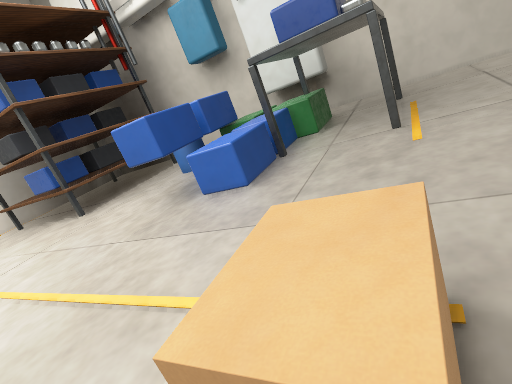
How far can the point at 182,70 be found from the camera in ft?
16.187

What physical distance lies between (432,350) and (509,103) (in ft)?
6.761

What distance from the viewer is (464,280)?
707 millimetres

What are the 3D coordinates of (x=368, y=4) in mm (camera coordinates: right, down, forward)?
(708, -1180, 1861)

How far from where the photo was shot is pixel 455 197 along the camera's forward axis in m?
1.041

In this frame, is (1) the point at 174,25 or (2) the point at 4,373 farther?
(1) the point at 174,25

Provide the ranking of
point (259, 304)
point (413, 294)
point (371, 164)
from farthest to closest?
1. point (371, 164)
2. point (259, 304)
3. point (413, 294)

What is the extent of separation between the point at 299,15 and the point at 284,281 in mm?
2365

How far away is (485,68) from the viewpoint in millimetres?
2880

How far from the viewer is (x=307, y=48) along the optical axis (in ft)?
9.233

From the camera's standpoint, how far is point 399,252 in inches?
16.55

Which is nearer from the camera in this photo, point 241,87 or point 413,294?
point 413,294

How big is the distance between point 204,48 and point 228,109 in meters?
1.583

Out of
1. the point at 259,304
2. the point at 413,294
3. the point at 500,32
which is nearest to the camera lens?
the point at 413,294

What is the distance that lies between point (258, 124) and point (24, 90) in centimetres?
298.8

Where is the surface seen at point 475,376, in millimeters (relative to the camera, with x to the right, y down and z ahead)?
(383, 322, 515)

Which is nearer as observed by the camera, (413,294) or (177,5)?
(413,294)

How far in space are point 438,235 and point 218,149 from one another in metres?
1.504

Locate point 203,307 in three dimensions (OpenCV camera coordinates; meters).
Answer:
(-0.084, 0.184, 0.470)

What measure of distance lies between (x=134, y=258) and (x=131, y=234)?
0.499 meters

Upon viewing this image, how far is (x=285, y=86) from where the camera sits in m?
4.013

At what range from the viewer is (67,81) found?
3.907m

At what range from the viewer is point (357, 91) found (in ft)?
13.060
